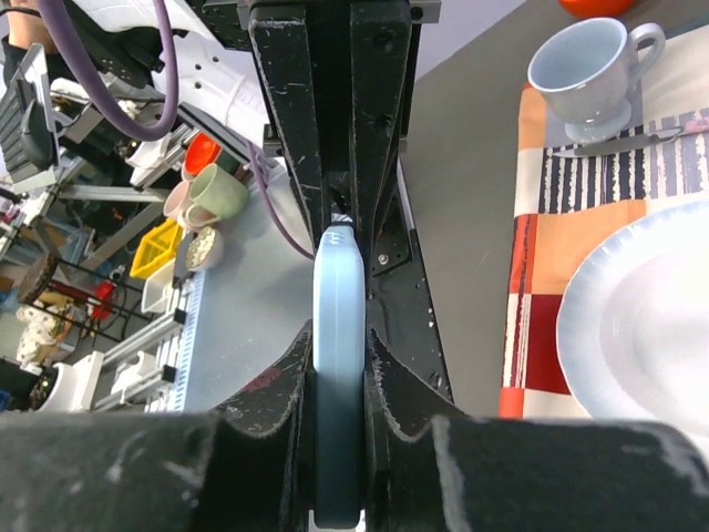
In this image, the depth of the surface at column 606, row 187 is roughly 0.424 m.
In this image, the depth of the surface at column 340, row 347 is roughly 0.099 m.
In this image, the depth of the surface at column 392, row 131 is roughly 0.180 m.
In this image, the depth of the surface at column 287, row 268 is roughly 0.704 m.
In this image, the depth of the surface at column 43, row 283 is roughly 2.349 m.
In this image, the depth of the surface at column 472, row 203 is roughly 0.529 m.
